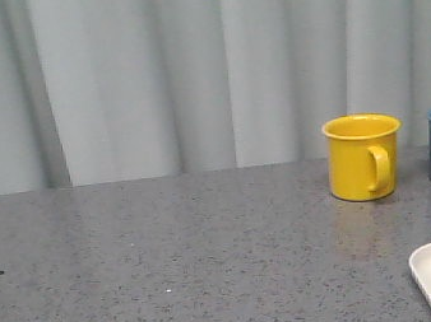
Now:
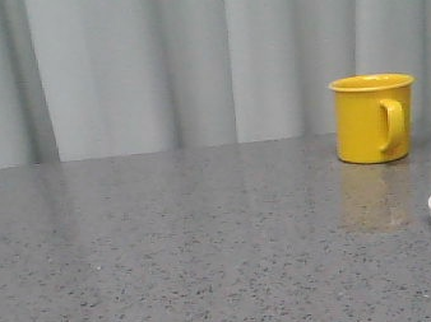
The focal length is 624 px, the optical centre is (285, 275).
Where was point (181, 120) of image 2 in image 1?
[184, 143]
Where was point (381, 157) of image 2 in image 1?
[370, 195]
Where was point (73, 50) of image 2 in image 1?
[82, 82]
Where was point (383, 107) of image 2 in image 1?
[371, 154]
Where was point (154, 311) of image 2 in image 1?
out of view
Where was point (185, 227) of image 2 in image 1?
[195, 272]
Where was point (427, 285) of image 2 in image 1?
out of view
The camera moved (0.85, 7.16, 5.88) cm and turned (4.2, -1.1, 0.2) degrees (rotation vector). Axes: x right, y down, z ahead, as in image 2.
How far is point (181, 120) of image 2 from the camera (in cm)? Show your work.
In image 1: (184, 143)
Lens distortion: small
Corrected for the turn = (184, 143) rotated by (-4.2, 1.1, -0.2) degrees = (197, 191)
Disparity in y = 191 - 120 = 71 px
Pixels from centre = 191 - 275 = -84 px
Depth = (focal length * move down - pixels from centre * move ahead) / disparity = (624 * 7.16 - (-84) * 5.88) / 71 = (4467.84 - (-493.92)) / 71 = 4961.76 / 71 = 69.9 cm
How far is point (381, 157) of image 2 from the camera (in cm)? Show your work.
In image 1: (370, 195)
Lens distortion: small
Corrected for the turn = (370, 195) rotated by (-4.2, 1.1, -0.2) degrees = (381, 241)
Disparity in y = 241 - 157 = 84 px
Pixels from centre = 241 - 275 = -34 px
Depth = (focal length * move down - pixels from centre * move ahead) / disparity = (624 * 7.16 - (-34) * 5.88) / 84 = (4467.84 - (-199.92)) / 84 = 4667.76 / 84 = 55.6 cm
